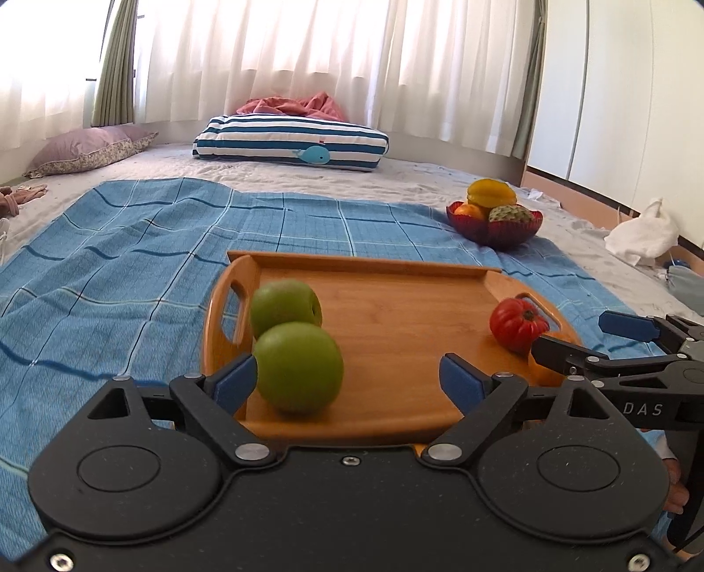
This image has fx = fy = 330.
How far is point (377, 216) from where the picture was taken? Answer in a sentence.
That's 648 mm.

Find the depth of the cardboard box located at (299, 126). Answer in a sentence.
The camera can't see the cardboard box from here.

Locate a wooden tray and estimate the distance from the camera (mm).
(396, 335), 308 mm

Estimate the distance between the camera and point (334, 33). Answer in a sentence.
I'd estimate 1345 mm.

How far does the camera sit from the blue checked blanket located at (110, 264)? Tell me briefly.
About 321 mm.

